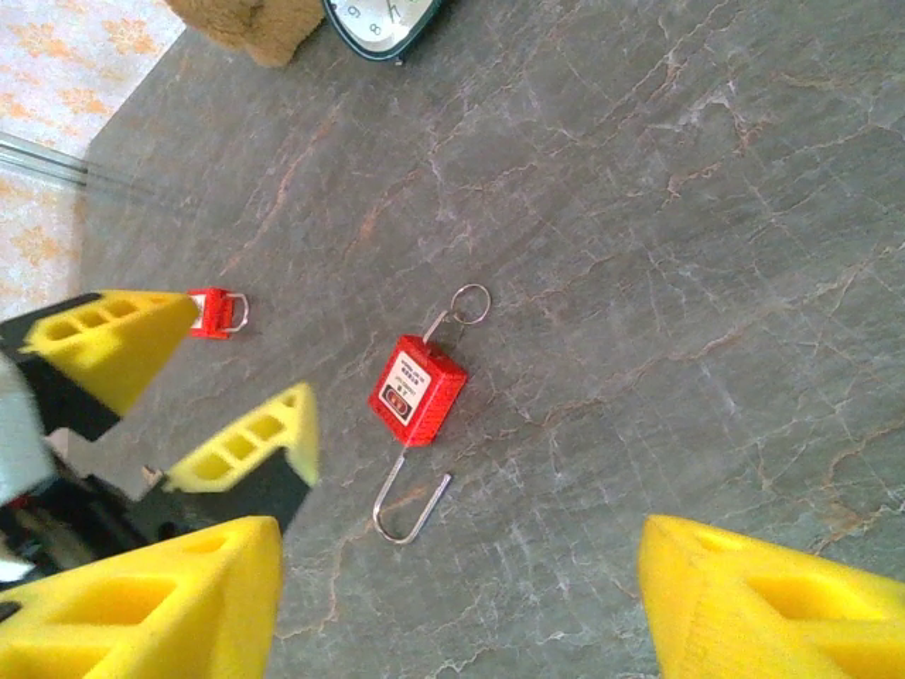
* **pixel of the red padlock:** (416, 392)
